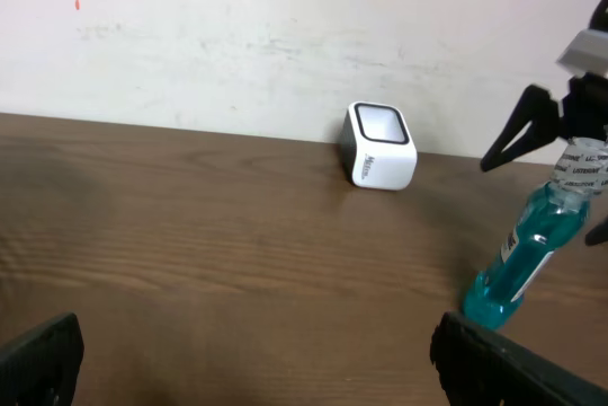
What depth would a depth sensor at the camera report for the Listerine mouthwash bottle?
Approximately 26.4 centimeters
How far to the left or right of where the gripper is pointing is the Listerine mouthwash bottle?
21.8 centimeters right
